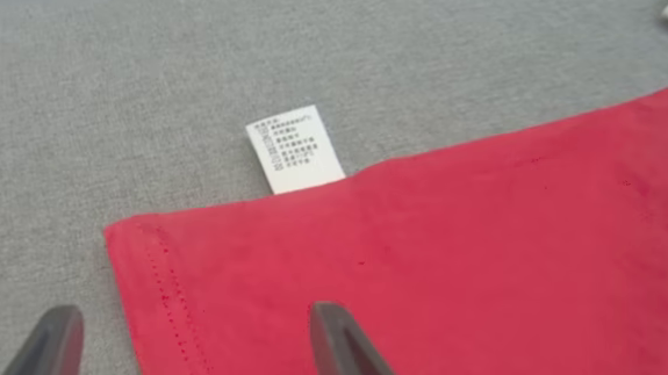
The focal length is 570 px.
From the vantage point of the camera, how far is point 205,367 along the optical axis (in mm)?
150

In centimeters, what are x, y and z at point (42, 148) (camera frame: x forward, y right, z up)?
(19.4, -10.4, 1.5)

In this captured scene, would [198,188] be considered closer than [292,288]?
No

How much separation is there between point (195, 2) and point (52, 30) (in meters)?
0.067

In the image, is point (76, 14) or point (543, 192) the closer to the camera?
point (543, 192)

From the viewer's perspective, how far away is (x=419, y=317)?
0.171 meters

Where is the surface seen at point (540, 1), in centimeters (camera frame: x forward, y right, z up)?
(29.9, 9.3, 8.5)

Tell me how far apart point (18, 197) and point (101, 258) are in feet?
0.131

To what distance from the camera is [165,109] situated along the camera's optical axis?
216 millimetres

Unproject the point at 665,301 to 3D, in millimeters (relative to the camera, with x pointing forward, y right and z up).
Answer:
(183, 93, -33)

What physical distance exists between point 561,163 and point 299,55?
107mm

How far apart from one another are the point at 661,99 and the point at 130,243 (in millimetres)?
191

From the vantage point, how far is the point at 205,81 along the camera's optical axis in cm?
22.9

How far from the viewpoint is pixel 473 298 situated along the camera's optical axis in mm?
177

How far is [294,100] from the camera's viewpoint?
0.746 ft

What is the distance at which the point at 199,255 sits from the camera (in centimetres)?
16.9

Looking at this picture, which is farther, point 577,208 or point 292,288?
point 577,208

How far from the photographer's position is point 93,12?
26.0 cm

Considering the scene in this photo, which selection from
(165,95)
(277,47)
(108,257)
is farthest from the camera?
(277,47)

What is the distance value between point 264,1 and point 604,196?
164mm

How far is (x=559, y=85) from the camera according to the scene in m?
0.256

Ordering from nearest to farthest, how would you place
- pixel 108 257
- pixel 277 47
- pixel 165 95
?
pixel 108 257
pixel 165 95
pixel 277 47

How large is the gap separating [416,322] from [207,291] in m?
0.060
